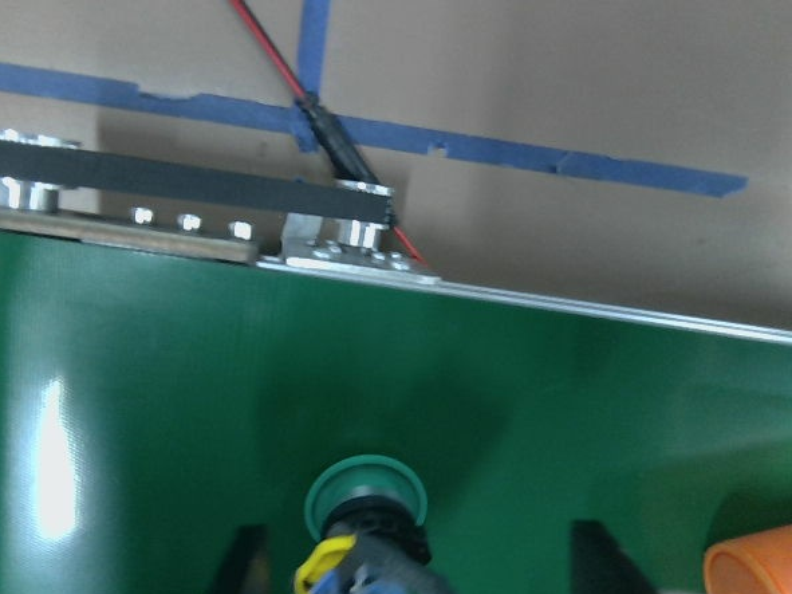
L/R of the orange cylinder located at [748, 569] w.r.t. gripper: right
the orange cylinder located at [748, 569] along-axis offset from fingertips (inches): 1.4
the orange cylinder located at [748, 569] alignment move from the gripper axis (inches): 4.3 right and 1.0 down
